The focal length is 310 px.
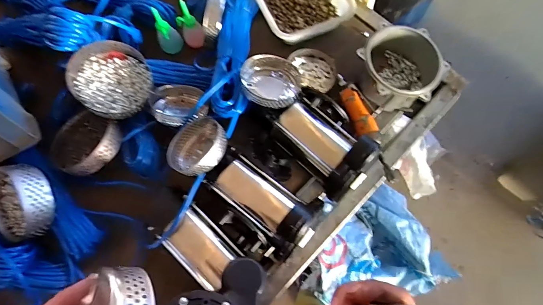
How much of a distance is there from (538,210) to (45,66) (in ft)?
6.43

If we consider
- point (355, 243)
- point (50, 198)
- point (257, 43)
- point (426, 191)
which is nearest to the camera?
point (50, 198)

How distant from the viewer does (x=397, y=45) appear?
65.1cm

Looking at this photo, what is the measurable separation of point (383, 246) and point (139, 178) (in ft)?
2.69

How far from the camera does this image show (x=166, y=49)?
0.70 meters

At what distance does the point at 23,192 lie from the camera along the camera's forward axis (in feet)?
1.69

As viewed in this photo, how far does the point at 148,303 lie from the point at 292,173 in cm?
41.1

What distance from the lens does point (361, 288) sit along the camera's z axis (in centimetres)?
22.3

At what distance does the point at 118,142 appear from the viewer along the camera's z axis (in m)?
0.59

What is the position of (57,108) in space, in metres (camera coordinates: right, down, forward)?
(-0.427, -0.088, 0.633)

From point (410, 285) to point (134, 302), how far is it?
3.171ft

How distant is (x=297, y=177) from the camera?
615mm

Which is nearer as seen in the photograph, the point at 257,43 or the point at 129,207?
the point at 129,207

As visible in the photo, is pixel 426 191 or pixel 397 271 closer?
pixel 397 271

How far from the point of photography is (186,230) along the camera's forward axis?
1.696ft

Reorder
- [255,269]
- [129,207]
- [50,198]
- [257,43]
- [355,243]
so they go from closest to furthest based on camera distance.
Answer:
[255,269] < [50,198] < [129,207] < [257,43] < [355,243]

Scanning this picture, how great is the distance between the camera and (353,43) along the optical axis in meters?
0.71

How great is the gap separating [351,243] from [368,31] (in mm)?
582

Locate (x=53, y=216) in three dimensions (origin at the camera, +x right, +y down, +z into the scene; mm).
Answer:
(-385, 114, 553)

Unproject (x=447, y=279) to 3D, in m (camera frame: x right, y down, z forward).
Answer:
(0.560, 0.403, 0.964)

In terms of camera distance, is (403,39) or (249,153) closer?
(249,153)

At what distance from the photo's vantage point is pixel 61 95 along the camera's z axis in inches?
24.96

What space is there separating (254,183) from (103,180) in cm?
32.0
